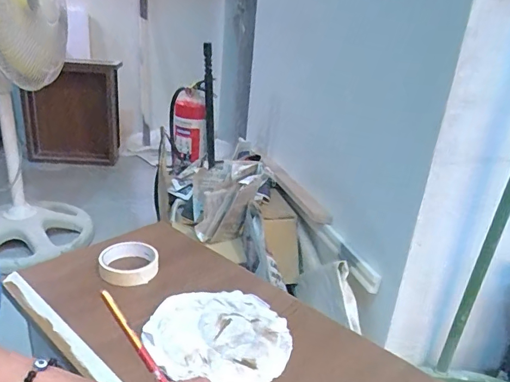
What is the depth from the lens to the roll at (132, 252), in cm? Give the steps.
Edges: (98, 264), (158, 264)
True span across the view ≈ 9.5 cm
Span in pixels = 158 - 98 = 60 px
Focal length ≈ 430 px
Distance = focal length · true span / span in pixels = 430 · 9.5 / 60 = 68.1 cm
